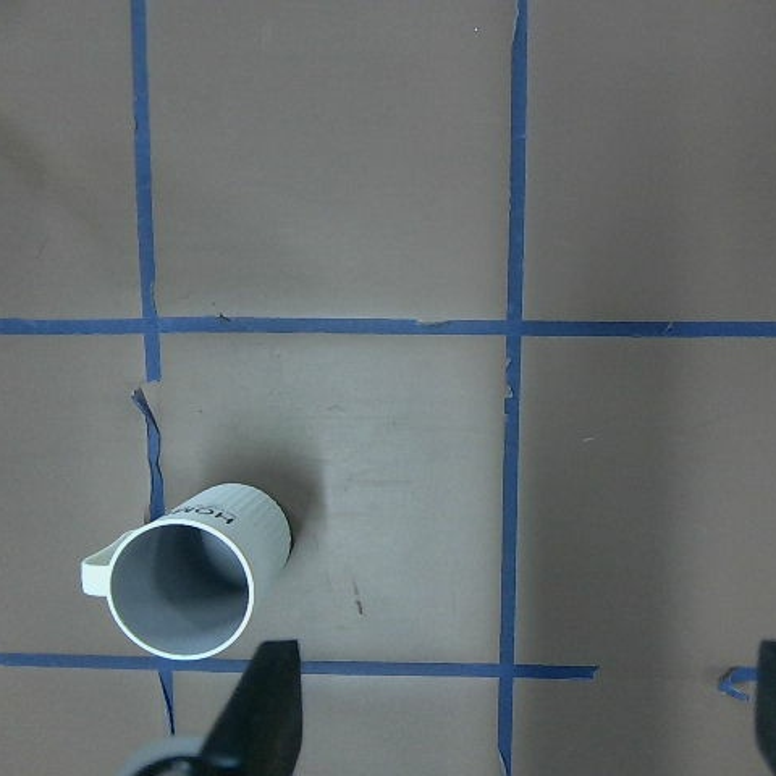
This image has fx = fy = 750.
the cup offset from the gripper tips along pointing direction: 32cm
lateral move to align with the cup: 20cm to the left
